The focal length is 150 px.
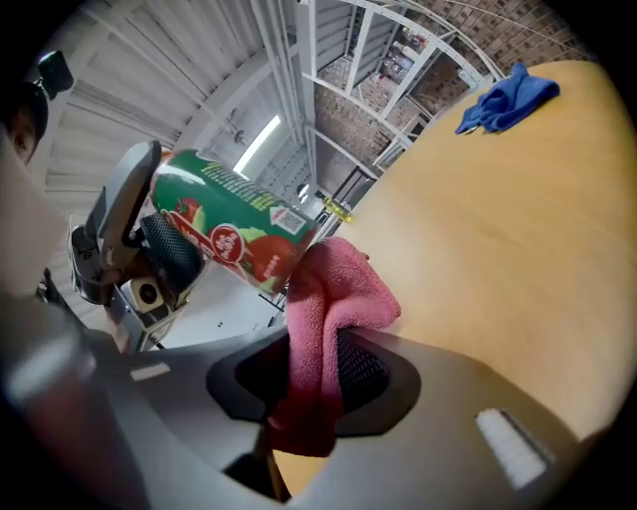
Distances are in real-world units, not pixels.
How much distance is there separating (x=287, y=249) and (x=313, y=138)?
14.760ft

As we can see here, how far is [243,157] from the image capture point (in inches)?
74.80

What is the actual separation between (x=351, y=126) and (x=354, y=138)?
324 millimetres

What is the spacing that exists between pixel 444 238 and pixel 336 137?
12.199ft

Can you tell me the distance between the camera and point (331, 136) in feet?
9.60

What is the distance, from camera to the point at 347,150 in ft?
10.07

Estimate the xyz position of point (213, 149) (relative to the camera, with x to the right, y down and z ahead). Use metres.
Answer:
(-1.695, -1.661, 1.874)

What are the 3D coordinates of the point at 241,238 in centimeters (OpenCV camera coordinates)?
(-4.1, -0.7, 7.5)

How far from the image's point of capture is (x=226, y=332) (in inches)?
136.05

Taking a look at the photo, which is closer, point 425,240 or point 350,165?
point 425,240

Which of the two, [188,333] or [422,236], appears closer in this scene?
[422,236]

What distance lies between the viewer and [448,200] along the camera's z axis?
0.495 ft

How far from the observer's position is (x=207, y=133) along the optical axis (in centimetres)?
127.9

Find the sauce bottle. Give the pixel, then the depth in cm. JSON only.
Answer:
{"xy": [234, 234], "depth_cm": 7.5}

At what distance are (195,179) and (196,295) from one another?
5219 millimetres

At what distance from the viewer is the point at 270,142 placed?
2.77 metres

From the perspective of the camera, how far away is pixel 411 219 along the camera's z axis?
0.699 ft

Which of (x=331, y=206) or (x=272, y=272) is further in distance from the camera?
(x=331, y=206)
